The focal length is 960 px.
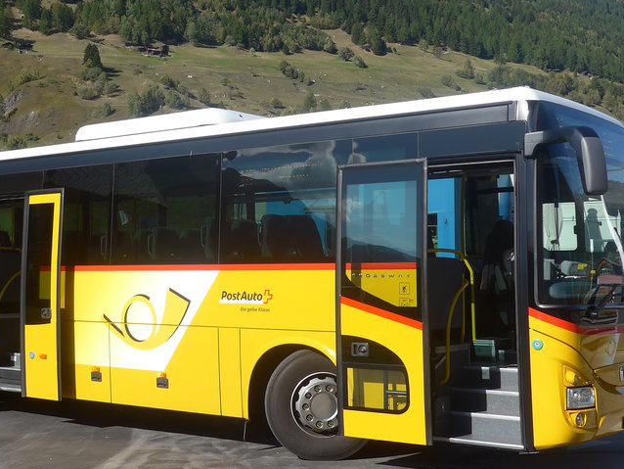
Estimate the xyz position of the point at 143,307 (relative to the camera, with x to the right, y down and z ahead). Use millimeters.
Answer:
(-1762, 768, 9937)

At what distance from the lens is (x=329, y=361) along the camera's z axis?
8685 mm

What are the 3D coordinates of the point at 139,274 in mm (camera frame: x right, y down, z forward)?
(-1815, 425, 9987)

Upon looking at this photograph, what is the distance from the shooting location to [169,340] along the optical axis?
31.9ft

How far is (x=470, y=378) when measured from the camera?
799 cm

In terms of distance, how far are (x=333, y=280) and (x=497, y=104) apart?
2.07m

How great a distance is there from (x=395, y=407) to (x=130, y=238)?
359 centimetres

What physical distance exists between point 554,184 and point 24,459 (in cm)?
539

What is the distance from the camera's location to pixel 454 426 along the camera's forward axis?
793cm

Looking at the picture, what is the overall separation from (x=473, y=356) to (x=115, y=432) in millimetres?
4396

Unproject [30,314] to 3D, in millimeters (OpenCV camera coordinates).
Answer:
(-3234, 930, 10843)

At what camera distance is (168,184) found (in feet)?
32.2

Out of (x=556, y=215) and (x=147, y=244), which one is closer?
(x=556, y=215)

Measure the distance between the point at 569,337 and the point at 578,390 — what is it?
413 mm

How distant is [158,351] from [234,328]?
1094 mm

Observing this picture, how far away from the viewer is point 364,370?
8.19 m

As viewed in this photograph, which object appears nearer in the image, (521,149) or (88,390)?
(521,149)

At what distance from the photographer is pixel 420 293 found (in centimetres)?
794

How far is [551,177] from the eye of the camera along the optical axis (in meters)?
7.72

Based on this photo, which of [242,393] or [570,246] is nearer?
[570,246]

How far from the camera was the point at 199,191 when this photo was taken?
9.53 m
